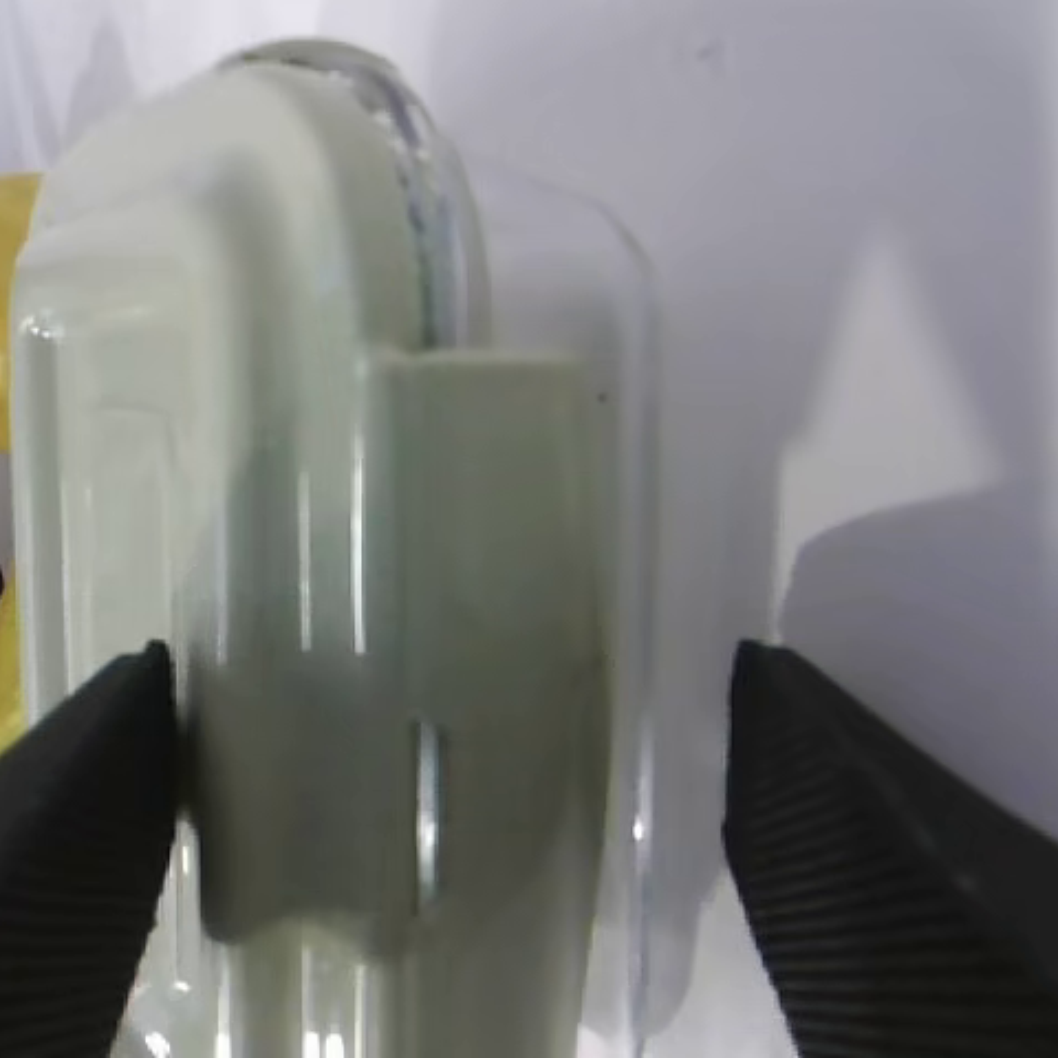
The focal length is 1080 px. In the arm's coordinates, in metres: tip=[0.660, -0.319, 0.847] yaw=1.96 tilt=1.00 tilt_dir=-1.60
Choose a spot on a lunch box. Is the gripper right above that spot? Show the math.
Lunch box: at (384, 660)
Going straight down, the gripper lands at: (446, 715)
Error right in the picture ~ 0.014 m, ignoring height (the point only appears left of the landing spot because of the viewpoint)
Error up in the picture ~ 0.011 m
Picture right, in the arm's axes = (cos(yaw), sin(yaw)) = (cos(1.96), sin(1.96)) = (-0.379, 0.925)
Picture up, in the arm's axes = (-sin(yaw), cos(yaw)) = (-0.925, -0.379)
Move = error right * picture right + error up * picture up = 0.014 * (-0.379, 0.925) + 0.011 * (-0.925, -0.379) = (-0.015, 0.009) m
Goal = tip + move = (0.660, -0.319) + (-0.015, 0.009) = (0.645, -0.310) m
Length of the move = sqrt((-0.015)**2 + 0.009**2) = 0.017 m
Lined up (within 0.02 m)? 0.017 < 0.02, so yes
